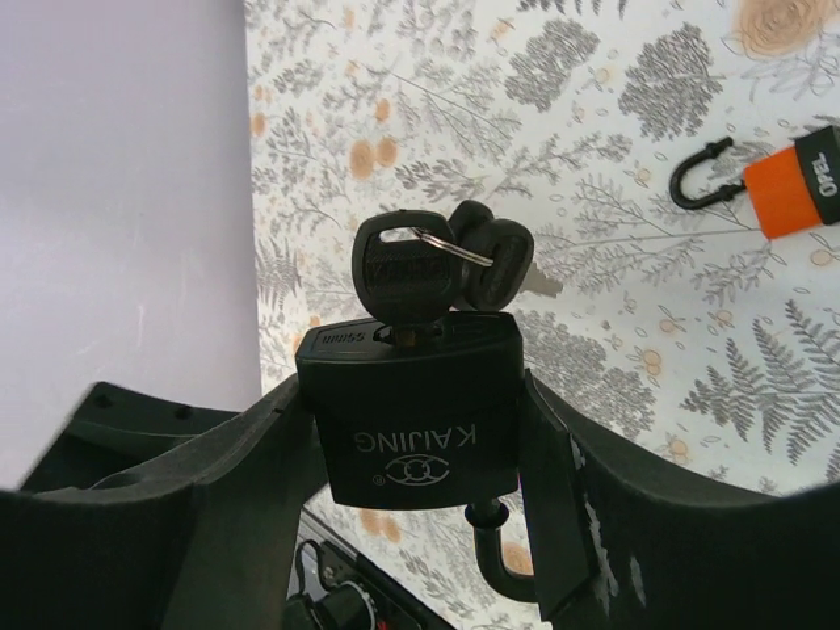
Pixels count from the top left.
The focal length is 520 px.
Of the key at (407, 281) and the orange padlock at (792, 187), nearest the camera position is the key.
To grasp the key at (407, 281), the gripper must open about 3 centimetres.
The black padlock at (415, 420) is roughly 5 centimetres across.
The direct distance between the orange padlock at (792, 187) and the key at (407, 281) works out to 23 centimetres.
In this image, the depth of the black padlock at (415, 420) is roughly 13 centimetres.
